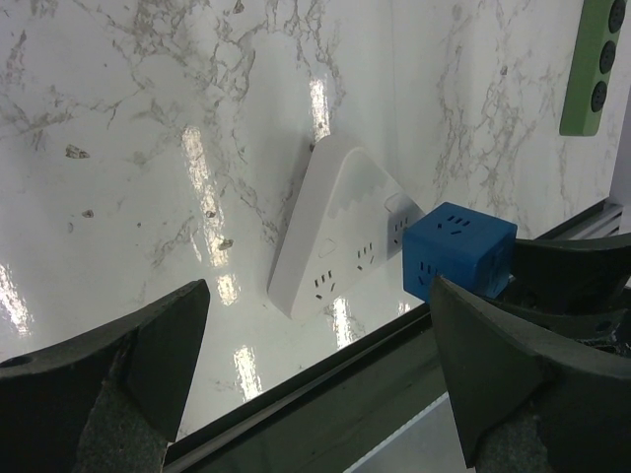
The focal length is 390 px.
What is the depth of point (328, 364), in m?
0.363
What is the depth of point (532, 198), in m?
0.507
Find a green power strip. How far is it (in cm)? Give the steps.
Position in the image: (603, 36)
Opposite edges: (572, 63), (610, 71)
Apparent size = √((610 − 572)² + (71 − 63)²) = 39 px
True size ≈ 4.7 cm
Depth = focal length × true size ÷ apparent size = 390 × 4.7 ÷ 39 = 47.0 cm
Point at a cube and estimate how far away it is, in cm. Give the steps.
Position in the image: (458, 243)
Opposite edges: (402, 252), (512, 252)
Apparent size = 512 − 402 = 110 px
True size ≈ 7.8 cm
Depth = focal length × true size ÷ apparent size = 390 × 7.8 ÷ 110 = 27.7 cm
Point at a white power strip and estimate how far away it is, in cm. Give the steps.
Position in the image: (351, 216)
Opposite edges: (269, 286), (384, 171)
Apparent size = √((384 − 269)² + (286 − 171)²) = 163 px
True size ≈ 12.1 cm
Depth = focal length × true size ÷ apparent size = 390 × 12.1 ÷ 163 = 29.0 cm
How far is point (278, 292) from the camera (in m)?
0.290
